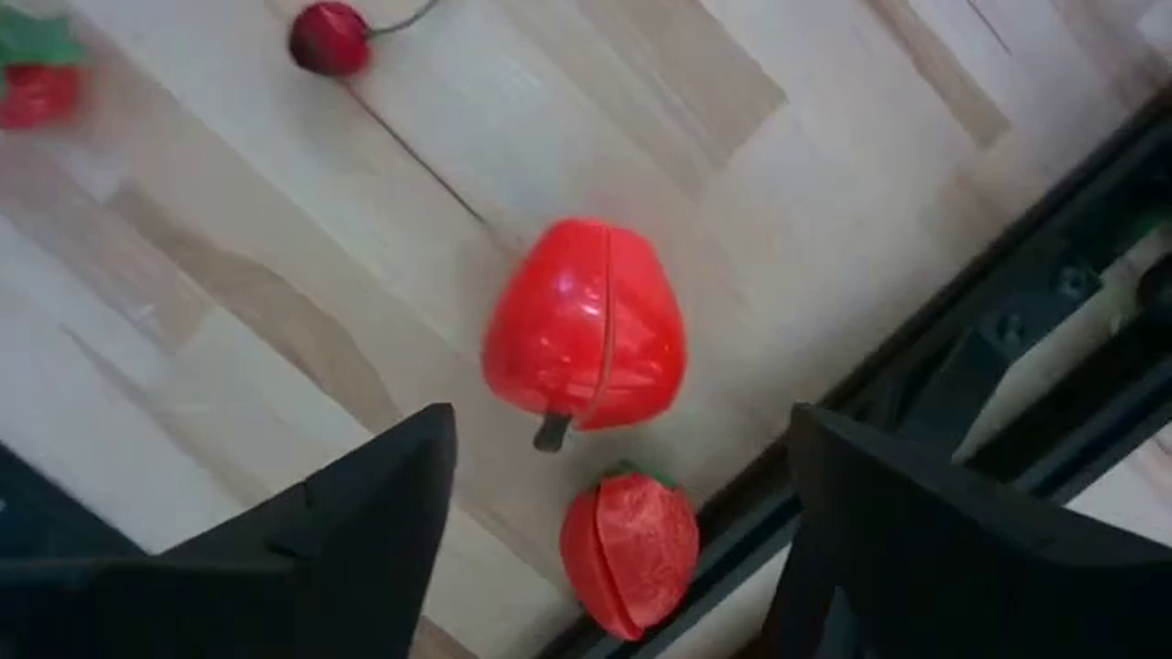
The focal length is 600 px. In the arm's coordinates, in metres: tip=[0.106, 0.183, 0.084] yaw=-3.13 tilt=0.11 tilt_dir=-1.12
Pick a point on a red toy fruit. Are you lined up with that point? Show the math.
Red toy fruit: pixel (583, 357)
Spot straight below the gripper: (634, 352)
Error right in the image ≈ -0.013 m
Error up in the image ≈ -0.002 m
Image right, in the arm's axes = (cos(yaw), sin(yaw)) = (cos(-3.13), sin(-3.13)) = (-1.000, -0.012)
Image up, in the arm's axes = (-sin(yaw), cos(yaw)) = (0.012, -1.000)
Move = error right × image right + error up × image up = -0.013 × (-1.000, -0.012) + (-0.002) × (0.012, -1.000) = (0.013, 0.002) m
New position = tip + move = (0.106, 0.183) + (0.013, 0.002) = (0.119, 0.185) m
Length of the move = √(0.013² + 0.002²) = 0.013 m
Lined up (within 0.02 m)? 0.013 < 0.02, so yes
